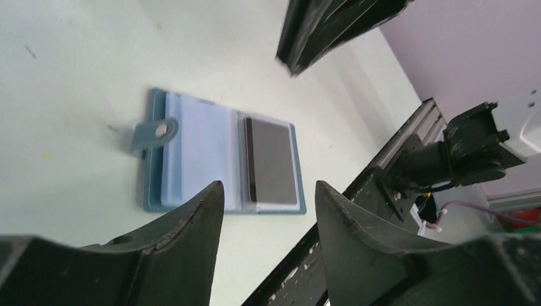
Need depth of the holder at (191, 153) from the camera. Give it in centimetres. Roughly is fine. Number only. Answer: 22
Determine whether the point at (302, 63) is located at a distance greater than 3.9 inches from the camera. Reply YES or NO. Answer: YES
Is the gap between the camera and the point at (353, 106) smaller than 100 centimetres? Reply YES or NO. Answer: YES
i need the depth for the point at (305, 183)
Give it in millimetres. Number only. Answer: 306
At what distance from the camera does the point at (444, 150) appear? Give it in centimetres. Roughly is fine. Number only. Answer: 39
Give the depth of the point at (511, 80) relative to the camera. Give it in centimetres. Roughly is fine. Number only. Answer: 56
